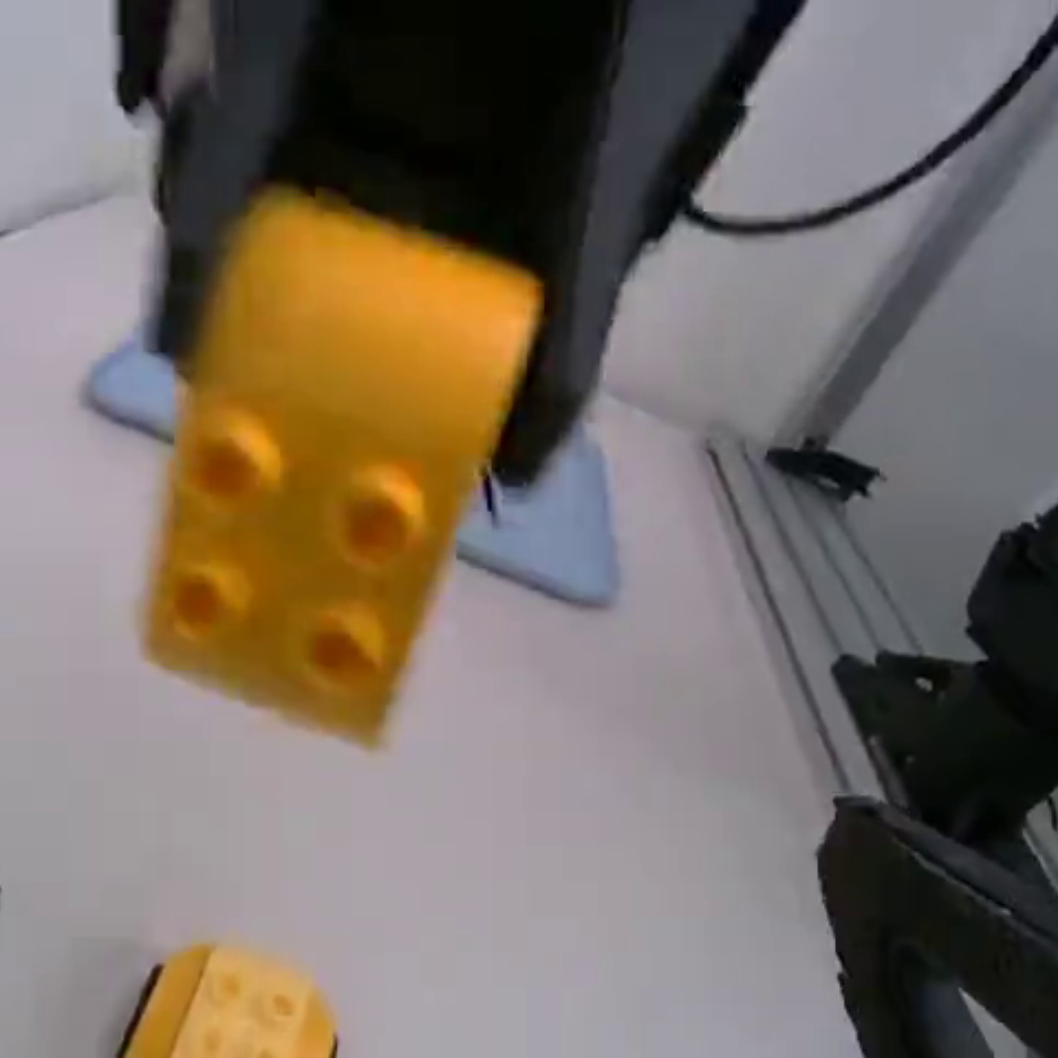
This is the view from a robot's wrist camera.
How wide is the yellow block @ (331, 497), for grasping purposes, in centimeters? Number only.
3.0

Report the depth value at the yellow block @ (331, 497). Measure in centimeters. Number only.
8.6

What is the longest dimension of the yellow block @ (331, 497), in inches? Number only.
2.1

